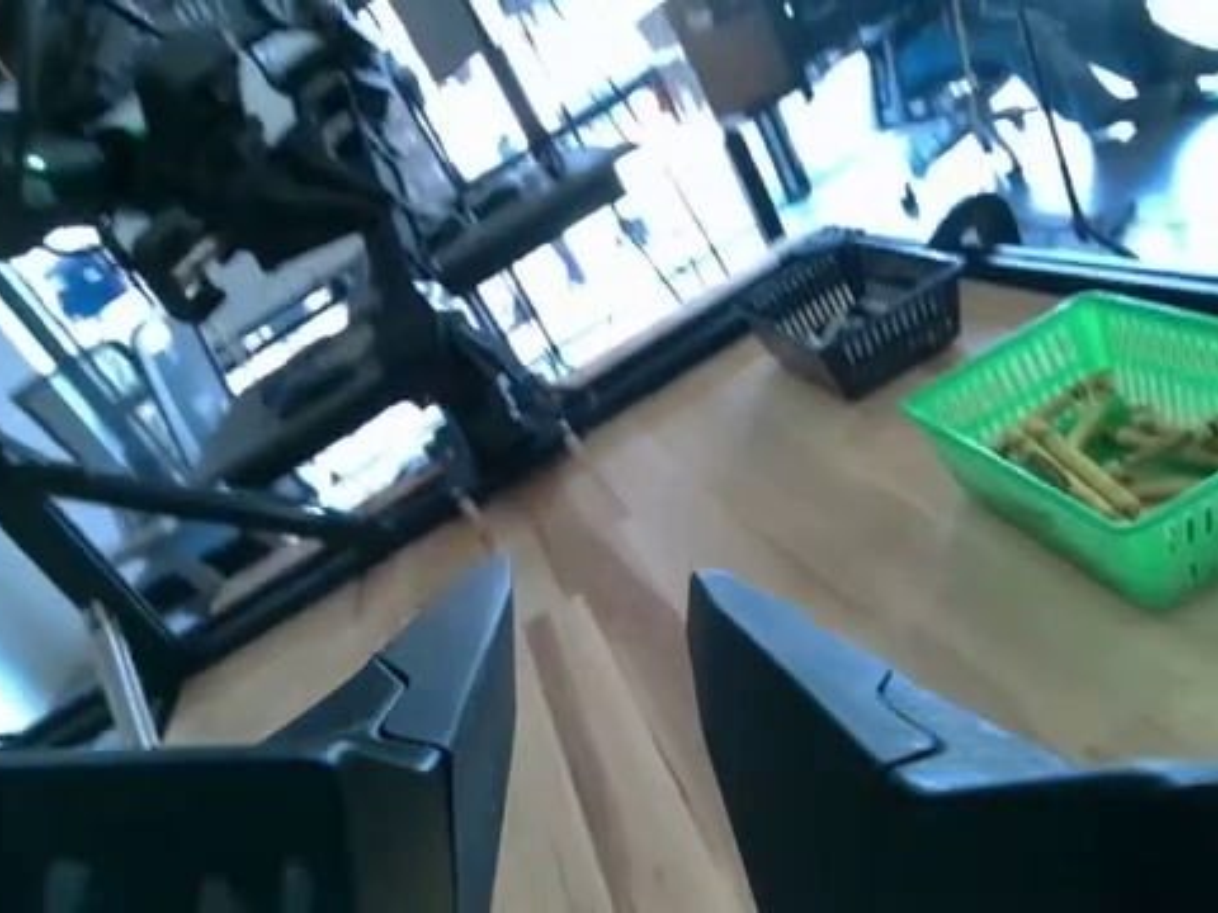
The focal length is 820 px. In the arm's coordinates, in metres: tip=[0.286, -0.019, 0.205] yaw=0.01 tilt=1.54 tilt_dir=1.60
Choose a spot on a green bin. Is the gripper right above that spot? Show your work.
Green bin: pixel (1198, 366)
Spot straight below the gripper: below the picture
Gap right in the picture ≈ 0.216 m
Gap up in the picture ≈ 0.250 m
Picture right, in the arm's axes = (cos(yaw), sin(yaw)) = (cos(0.01), sin(0.01)) = (1.000, 0.010)
Picture up, in the arm's axes = (-sin(yaw), cos(yaw)) = (-0.010, 1.000)
Move = gap right × picture right + gap up × picture up = 0.216 × (1.000, 0.010) + 0.250 × (-0.010, 1.000) = (0.213, 0.252) m
Goal = tip + move = (0.286, -0.019) + (0.213, 0.252) = (0.499, 0.233) m
Distance to move = √(0.213² + 0.252²) = 0.330 m
Lined up (within 0.02 m)? 0.330 ≥ 0.02, so no
